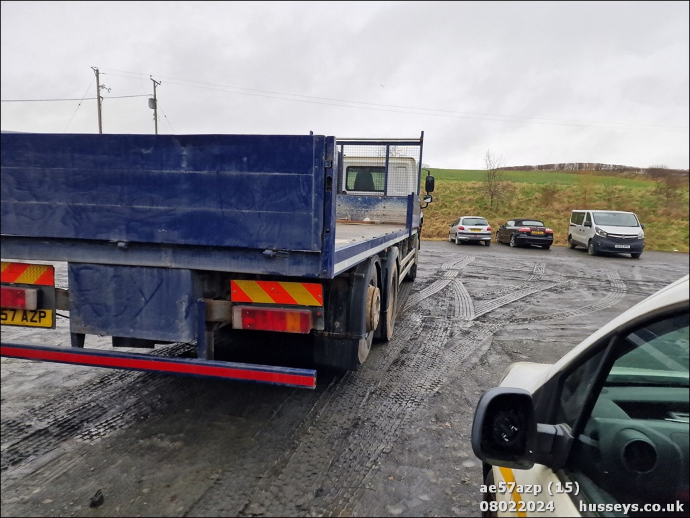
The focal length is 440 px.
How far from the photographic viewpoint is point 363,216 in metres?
8.80

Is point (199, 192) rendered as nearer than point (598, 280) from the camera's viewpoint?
Yes

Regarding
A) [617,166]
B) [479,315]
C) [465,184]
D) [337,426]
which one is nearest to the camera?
[617,166]

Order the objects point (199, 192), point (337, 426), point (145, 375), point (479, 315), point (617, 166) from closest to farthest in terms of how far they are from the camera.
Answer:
point (617, 166) → point (199, 192) → point (337, 426) → point (145, 375) → point (479, 315)

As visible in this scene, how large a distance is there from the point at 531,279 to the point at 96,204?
11699mm

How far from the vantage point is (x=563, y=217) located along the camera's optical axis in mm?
4844

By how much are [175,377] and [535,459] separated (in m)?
3.80

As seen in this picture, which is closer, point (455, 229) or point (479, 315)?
point (479, 315)

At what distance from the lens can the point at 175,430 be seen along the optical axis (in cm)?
332

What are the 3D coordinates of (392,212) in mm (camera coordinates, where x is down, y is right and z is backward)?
(-890, 915, -8602)

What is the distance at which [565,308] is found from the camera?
8.70m

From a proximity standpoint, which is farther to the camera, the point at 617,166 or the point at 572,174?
the point at 572,174

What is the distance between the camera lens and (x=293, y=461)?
300 cm

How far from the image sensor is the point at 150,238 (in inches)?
108

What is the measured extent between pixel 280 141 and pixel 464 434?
2.63 metres

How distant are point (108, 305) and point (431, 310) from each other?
20.3 feet

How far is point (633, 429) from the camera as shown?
1.61m

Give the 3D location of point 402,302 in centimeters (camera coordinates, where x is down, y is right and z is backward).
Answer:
(86, 112, -870)

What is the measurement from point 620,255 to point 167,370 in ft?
31.6

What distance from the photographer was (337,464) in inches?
118

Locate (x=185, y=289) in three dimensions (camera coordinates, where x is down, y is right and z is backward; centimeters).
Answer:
(20, -103, -286)

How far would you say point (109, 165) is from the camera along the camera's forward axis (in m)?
2.68

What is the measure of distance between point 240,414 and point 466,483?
1837 mm
